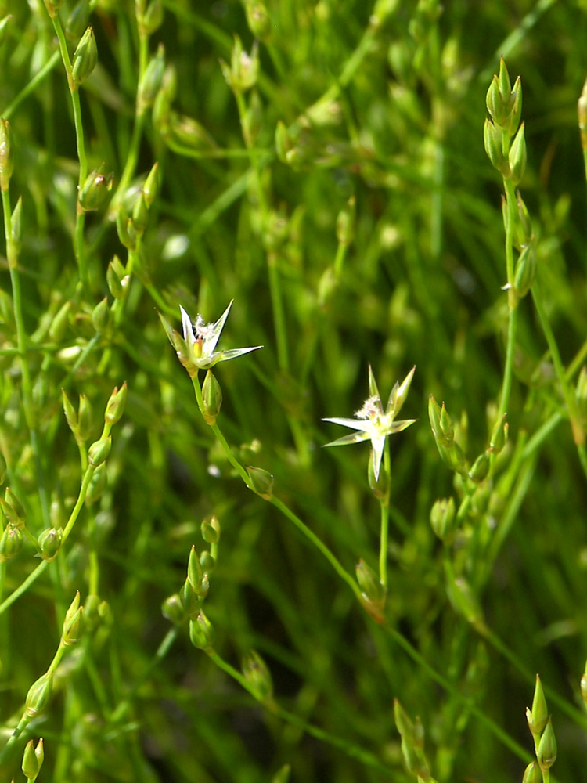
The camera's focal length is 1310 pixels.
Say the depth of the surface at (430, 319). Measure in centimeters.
Its depth is about 16.9 cm.
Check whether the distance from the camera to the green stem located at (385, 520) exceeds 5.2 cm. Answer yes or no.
yes
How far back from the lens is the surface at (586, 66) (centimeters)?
The camera is 17.7 cm from the surface at (586, 66).
